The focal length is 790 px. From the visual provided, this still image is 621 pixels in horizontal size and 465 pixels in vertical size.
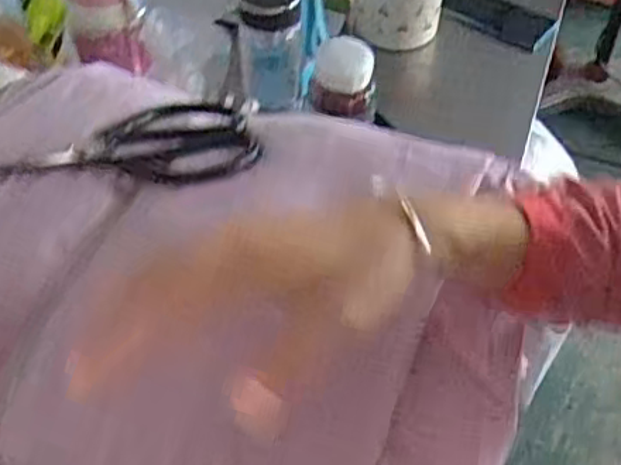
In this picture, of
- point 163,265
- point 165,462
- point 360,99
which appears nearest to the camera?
point 165,462

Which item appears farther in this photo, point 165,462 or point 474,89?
point 474,89

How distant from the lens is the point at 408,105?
1178 mm

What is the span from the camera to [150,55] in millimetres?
758

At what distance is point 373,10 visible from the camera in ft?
3.230

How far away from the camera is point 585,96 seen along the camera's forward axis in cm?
200.3

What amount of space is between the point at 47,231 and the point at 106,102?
143mm

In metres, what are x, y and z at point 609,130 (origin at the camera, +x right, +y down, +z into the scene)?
(0.755, -0.257, 1.964)

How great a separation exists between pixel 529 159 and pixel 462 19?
0.856 ft

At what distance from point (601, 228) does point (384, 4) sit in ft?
2.181

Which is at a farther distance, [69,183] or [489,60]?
[489,60]

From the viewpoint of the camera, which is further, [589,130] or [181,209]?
[589,130]

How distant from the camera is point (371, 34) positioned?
1035mm

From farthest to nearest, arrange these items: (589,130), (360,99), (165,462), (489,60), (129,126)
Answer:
(589,130), (489,60), (360,99), (129,126), (165,462)

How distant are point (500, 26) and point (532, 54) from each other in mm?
72

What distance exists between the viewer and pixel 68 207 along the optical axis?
49.5 cm

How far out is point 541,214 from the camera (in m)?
0.378

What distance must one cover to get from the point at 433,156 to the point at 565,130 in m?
1.485

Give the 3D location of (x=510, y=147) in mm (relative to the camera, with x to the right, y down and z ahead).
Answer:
(334, -142, 1305)

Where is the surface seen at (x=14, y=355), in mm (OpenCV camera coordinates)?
(-177, 73, 483)

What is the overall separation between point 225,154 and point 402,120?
2.394 feet

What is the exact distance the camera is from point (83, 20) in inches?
28.42

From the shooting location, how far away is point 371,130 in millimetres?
547
